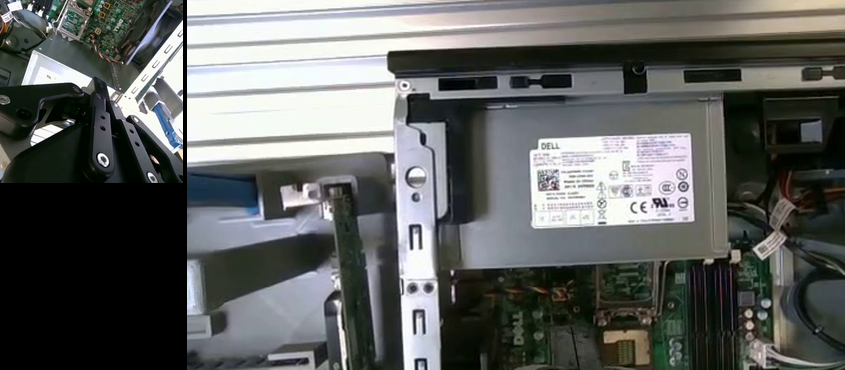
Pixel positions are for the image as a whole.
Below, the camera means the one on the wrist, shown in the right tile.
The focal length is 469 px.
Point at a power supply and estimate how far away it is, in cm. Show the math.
Location: (610, 180)
Edges: (469, 187), (725, 174)
Apparent size = sqrt((725 - 469)**2 + (187 - 174)**2) = 256 px
True size ~ 12.3 cm
Depth = focal length * true size / apparent size = 469 * 12.3 / 256 = 22.5 cm
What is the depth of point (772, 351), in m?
0.344
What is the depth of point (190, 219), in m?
0.369
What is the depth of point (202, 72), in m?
0.375
